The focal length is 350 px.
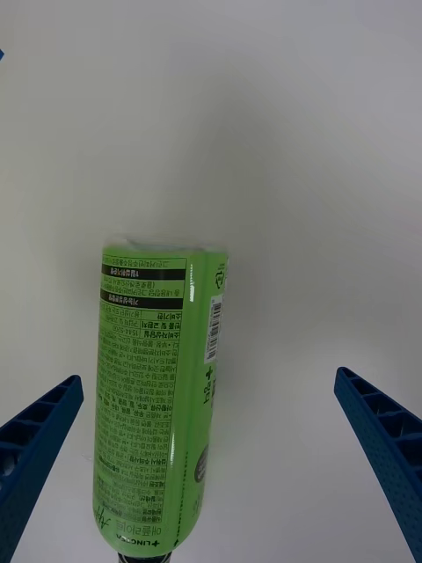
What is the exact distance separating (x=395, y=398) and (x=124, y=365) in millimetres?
149

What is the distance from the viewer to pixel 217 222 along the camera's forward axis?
202 mm

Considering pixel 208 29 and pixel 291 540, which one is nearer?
pixel 208 29

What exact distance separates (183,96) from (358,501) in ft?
0.85

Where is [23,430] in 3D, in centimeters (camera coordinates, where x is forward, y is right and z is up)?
(10.6, -5.7, -4.6)

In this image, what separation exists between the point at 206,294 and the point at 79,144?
13.8 centimetres

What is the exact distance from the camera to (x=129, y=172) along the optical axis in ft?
0.69

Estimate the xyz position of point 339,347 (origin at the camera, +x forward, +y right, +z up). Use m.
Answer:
(0.194, 0.075, -0.036)

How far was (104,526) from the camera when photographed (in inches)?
6.92

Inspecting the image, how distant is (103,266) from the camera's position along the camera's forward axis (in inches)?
6.37

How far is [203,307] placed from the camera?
15.8 centimetres

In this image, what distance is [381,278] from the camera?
184mm

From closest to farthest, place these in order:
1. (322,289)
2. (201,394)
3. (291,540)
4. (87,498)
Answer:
1. (201,394)
2. (322,289)
3. (291,540)
4. (87,498)

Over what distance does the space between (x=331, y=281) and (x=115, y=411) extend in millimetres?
131

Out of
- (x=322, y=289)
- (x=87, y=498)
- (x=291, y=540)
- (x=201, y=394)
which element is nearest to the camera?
(x=201, y=394)

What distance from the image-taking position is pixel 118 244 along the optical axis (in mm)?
220

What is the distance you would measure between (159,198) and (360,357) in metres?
0.15

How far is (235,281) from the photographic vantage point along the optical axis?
0.20 meters

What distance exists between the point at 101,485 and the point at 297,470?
0.379ft

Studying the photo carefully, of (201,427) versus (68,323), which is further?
(68,323)

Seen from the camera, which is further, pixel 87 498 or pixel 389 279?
pixel 87 498

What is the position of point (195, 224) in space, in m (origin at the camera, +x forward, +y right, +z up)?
(0.206, -0.007, 0.035)

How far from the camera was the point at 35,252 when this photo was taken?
0.24 meters
